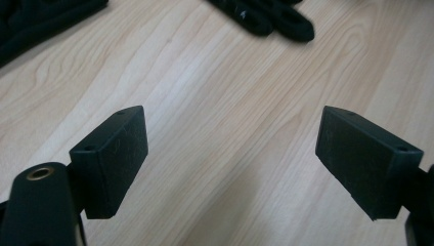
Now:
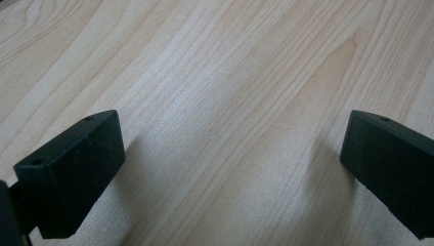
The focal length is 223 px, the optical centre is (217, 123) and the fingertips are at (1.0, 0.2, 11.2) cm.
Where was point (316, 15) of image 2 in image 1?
[274, 93]
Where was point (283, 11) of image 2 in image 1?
[248, 87]
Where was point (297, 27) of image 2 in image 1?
[258, 102]
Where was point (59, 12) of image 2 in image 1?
[65, 75]
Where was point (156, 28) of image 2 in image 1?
[146, 95]
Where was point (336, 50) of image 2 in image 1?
[285, 125]
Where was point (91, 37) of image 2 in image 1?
[92, 100]
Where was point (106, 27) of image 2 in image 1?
[105, 91]
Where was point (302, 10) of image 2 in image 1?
[263, 87]
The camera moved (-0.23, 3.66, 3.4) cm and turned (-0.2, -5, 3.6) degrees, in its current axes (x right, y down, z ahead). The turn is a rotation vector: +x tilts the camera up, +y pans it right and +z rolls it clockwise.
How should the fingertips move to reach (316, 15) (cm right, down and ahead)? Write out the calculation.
Same point in image 1: (274, 93)
Lens distortion: small
Without the rotation = (274, 93) rotated by (0.2, 5, -3.6) degrees = (293, 87)
Disparity in y = 87 - 15 = 72 px
Pixels from centre = 87 - 123 = -36 px
Depth = (focal length · move down - pixels from centre · move ahead) / disparity = (223 · 3.66 - (-36) · 3.4) / 72 = (816.18 - (-122.4)) / 72 = 938.58 / 72 = 13.0 cm
Right of the camera = (x - centre x) · depth / focal length = (316 - 217) · 13.0 / 223 = 5.8 cm
Down from the camera = (y - centre y) · depth / focal length = (15 - 123) · 13.0 / 223 = -6.3 cm
Offset = (right, down, depth) - fingertips = (5.8, -6.3, 13.0) - (1.0, 0.2, 11.2) = (4.8, -6.5, 1.8) cm
If I closed now, would that point be between the fingertips? no
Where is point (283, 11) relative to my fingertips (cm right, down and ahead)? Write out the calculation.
Same point in image 1: (248, 87)
Lens distortion: small
Without the rotation = (248, 87) rotated by (0.2, 5, -3.6) degrees = (266, 83)
Disparity in y = 83 - 11 = 72 px
Pixels from centre = 83 - 123 = -40 px
Depth = (focal length · move down - pixels from centre · move ahead) / disparity = (223 · 3.66 - (-40) · 3.4) / 72 = (816.18 - (-136)) / 72 = 952.18 / 72 = 13.2 cm
Right of the camera = (x - centre x) · depth / focal length = (283 - 217) · 13.2 / 223 = 3.9 cm
Down from the camera = (y - centre y) · depth / focal length = (11 - 123) · 13.2 / 223 = -6.6 cm
Offset = (right, down, depth) - fingertips = (3.9, -6.6, 13.2) - (1.0, 0.2, 11.2) = (2.9, -6.8, 2.0) cm
If I closed now, would that point be between the fingertips? no
